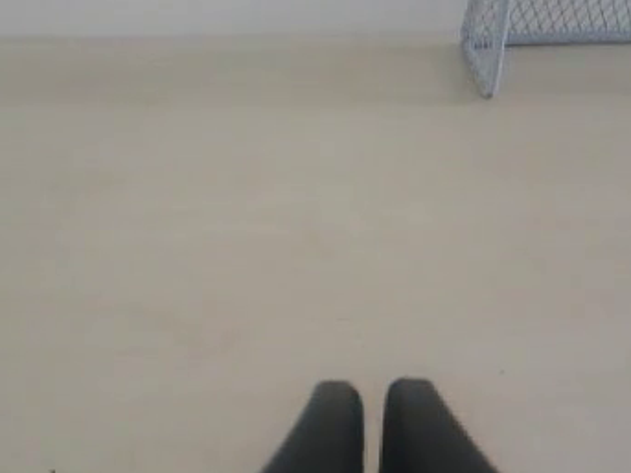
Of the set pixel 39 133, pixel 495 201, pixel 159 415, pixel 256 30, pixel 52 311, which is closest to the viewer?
pixel 159 415

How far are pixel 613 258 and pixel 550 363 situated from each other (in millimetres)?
92

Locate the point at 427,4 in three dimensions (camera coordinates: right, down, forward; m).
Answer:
(0.086, -0.176, 0.688)

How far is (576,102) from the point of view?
1.969ft

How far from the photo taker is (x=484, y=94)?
1.990ft

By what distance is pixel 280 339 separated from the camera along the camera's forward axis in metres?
0.402

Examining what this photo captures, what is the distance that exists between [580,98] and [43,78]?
1.184ft

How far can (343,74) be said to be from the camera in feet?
2.087

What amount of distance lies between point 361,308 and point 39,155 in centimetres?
22.9

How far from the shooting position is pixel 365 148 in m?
0.546

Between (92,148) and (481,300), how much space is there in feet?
0.835

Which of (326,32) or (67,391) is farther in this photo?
(326,32)

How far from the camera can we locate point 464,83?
0.624 m

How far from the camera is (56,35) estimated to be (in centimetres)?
67.9

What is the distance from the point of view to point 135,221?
0.479 m

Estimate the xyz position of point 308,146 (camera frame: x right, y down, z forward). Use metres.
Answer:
(-0.004, -0.054, 0.548)

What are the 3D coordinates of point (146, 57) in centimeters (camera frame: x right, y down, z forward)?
(-11.9, -12.6, 65.3)

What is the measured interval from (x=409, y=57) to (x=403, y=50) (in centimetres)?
1.2

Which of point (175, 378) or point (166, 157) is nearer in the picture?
point (175, 378)

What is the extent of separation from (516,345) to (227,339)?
5.04 inches

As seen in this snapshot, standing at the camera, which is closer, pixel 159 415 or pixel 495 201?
pixel 159 415

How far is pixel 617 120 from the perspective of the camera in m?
0.578

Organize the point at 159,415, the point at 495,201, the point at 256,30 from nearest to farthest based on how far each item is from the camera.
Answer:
the point at 159,415 < the point at 495,201 < the point at 256,30
